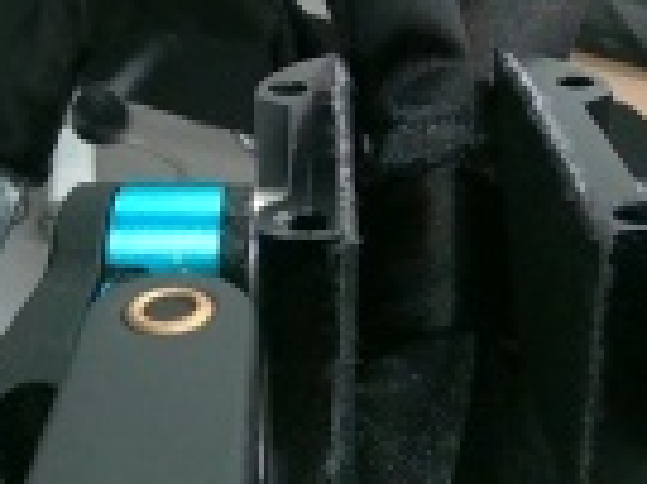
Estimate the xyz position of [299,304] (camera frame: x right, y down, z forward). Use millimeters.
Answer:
(-2, 4, 76)

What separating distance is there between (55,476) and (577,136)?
0.051 meters

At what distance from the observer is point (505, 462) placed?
94mm

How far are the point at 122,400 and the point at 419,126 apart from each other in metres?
0.050

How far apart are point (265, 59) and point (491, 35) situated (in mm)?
64

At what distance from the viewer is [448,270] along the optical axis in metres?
0.097

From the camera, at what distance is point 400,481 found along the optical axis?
9.6cm

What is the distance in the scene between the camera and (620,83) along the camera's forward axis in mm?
2397

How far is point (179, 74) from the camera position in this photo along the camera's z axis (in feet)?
0.562

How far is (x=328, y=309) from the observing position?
0.251 feet

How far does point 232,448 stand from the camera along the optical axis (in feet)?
0.185

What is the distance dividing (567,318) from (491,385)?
0.017 metres

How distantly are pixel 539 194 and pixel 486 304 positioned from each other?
0.014 meters

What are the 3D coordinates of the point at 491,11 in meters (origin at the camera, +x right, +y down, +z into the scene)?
(0.019, -0.026, 0.116)

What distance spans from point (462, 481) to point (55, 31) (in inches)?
4.30

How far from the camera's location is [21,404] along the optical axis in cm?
7.0

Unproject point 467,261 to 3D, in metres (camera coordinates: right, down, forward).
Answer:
(0.013, 0.002, 0.097)

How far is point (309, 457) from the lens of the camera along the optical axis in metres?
0.081
